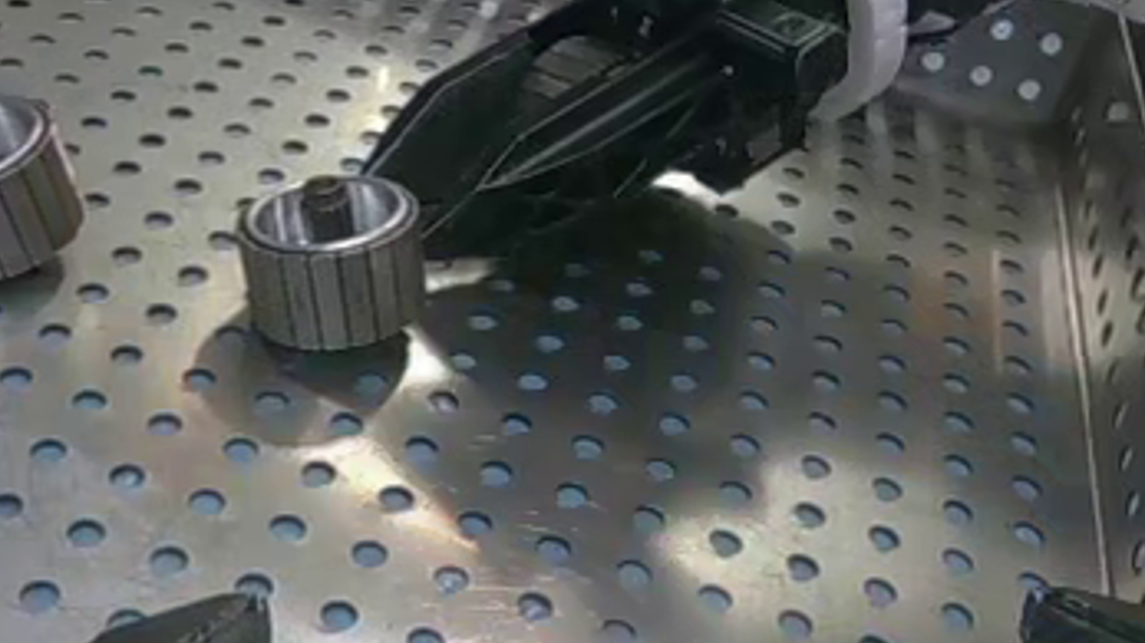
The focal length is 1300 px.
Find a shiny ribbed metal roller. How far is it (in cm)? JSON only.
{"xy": [334, 275], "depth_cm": 24.2}
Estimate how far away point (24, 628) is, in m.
0.196
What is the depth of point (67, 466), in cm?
22.1
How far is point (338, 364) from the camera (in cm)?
25.4
